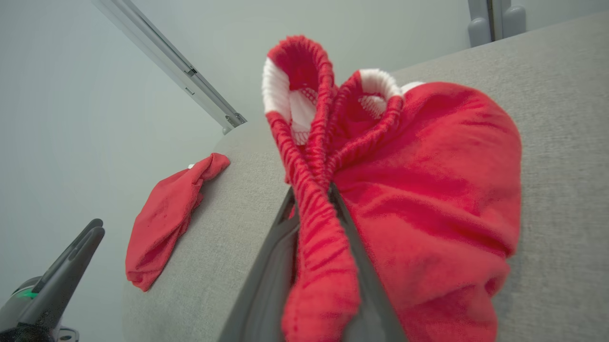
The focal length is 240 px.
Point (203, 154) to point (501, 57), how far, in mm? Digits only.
970
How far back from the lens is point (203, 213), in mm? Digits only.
395
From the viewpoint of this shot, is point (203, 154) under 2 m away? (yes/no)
yes
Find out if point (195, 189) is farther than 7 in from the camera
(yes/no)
yes
